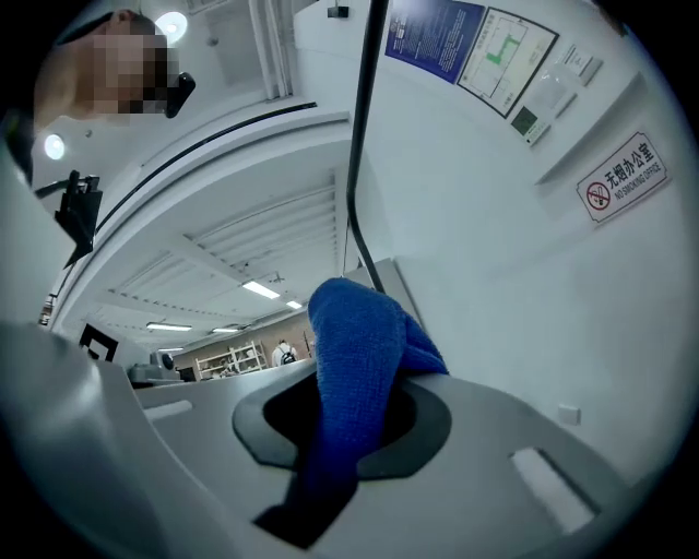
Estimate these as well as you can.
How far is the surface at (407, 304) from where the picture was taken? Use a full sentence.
The surface at (407, 304) has a depth from the camera of 118.6 centimetres.

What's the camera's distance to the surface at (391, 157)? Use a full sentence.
The distance from the camera to the surface at (391, 157) comes out to 81.8 centimetres.

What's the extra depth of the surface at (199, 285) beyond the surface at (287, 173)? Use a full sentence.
Seen from the camera, the surface at (199, 285) lies further off than the surface at (287, 173) by about 120.9 centimetres.

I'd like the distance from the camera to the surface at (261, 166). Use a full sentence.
From where the picture was taken, the surface at (261, 166) is about 92.5 centimetres away.

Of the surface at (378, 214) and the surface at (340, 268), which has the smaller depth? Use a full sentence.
Between the surface at (340, 268) and the surface at (378, 214), the nearer to the camera turns out to be the surface at (378, 214).

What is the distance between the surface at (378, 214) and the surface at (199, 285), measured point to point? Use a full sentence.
Measured point to point, the surface at (378, 214) and the surface at (199, 285) are 308.8 centimetres apart.

